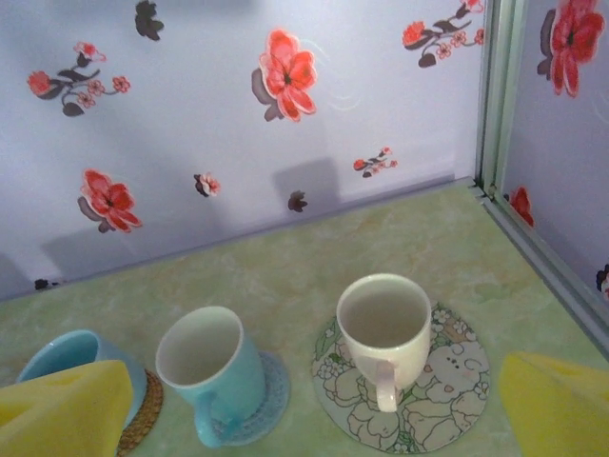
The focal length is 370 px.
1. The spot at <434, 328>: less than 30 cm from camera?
no
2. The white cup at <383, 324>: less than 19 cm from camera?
no
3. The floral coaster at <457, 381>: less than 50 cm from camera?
yes
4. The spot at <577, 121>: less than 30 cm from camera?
no
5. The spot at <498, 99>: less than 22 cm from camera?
no
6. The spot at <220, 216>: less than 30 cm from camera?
no
